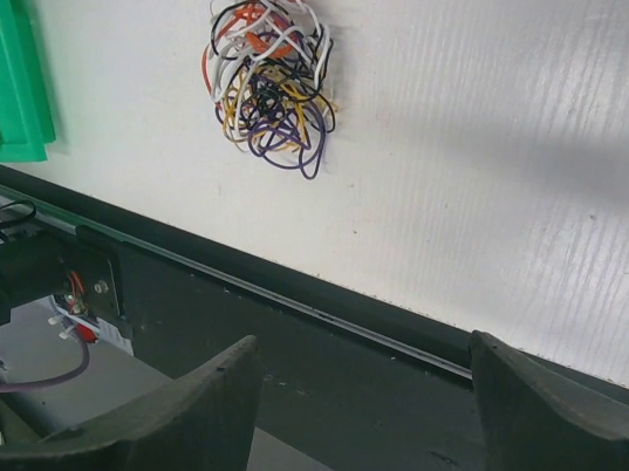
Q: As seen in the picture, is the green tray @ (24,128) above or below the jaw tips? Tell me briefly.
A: The green tray @ (24,128) appears above the jaw tips in the picture.
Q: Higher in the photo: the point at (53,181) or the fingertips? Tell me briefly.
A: In the photo, the point at (53,181) appears higher than the fingertips.
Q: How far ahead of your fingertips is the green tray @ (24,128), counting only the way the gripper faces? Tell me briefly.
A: About 25.9 cm, forward only.
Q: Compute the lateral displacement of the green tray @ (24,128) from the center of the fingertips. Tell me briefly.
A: About 28.6 cm left.
